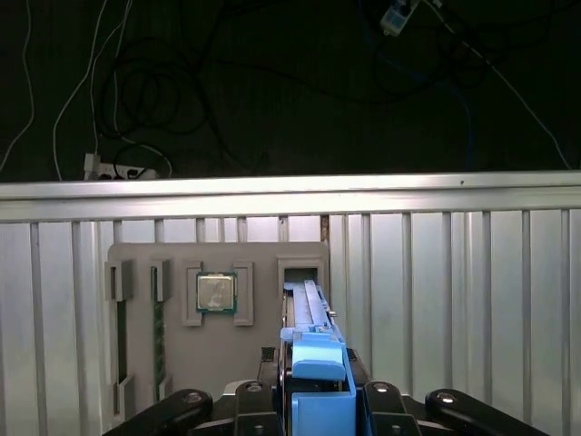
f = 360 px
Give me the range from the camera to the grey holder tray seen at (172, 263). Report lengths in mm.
around 331 mm
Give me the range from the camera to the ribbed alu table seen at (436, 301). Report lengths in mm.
around 350 mm
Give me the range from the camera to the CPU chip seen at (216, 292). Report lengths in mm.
around 324 mm
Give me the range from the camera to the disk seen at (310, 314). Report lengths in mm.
around 179 mm
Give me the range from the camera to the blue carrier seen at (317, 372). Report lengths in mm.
around 120 mm
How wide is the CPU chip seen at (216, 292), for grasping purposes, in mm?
around 35 mm
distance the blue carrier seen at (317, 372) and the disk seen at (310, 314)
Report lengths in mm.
around 59 mm
